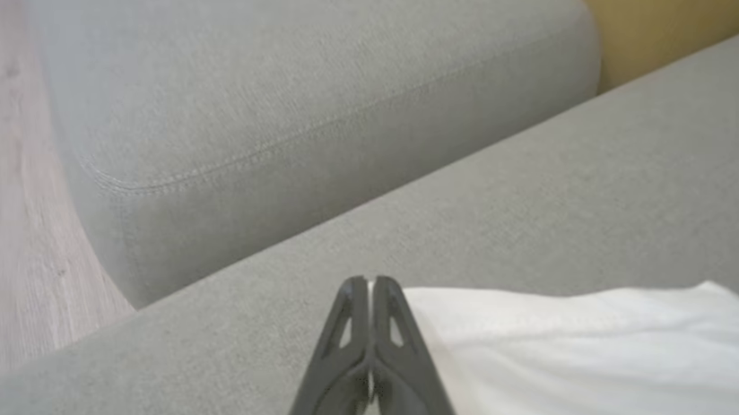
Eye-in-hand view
> Give me the range from the camera to the spot at pixel 199,196.
0.342 m
> If I'm looking through this camera, how far away is the spot at pixel 585,282?
0.213 m
> Camera-to-spot at pixel 136,385 range?
0.200 m
> The grey sofa seat seen at 511,206 from the spot at pixel 34,242, distance?
0.790 m
> I want the depth gap: how far behind the spot at pixel 303,177 is the spot at pixel 34,242?
0.343 m
> What's the range from the camera to the spot at pixel 543,75?
0.463 m
> Quick sanity check: the grey sofa seat seen at 511,206 more than 0.1 m out from the camera? Answer yes or no.
yes
